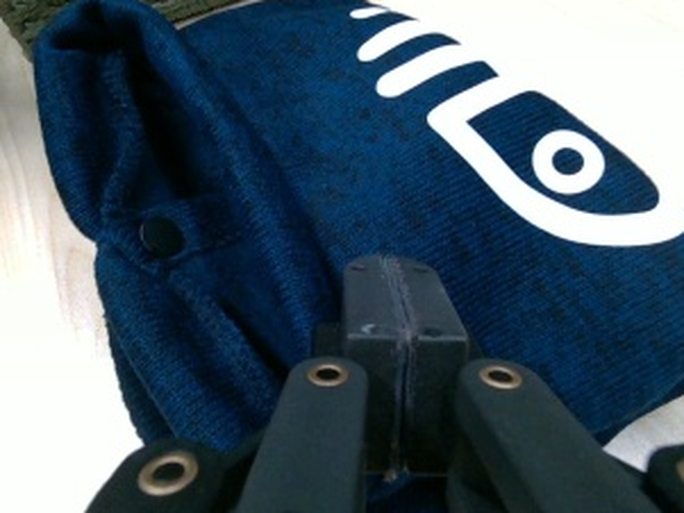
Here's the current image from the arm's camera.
depth order the surface at [378, 443] vs the surface at [378, 57] - farther: the surface at [378, 57]
viewer distance to the surface at [646, 116]: 23.2 centimeters
the surface at [7, 110]/the surface at [619, 307] farther from lens: the surface at [7, 110]
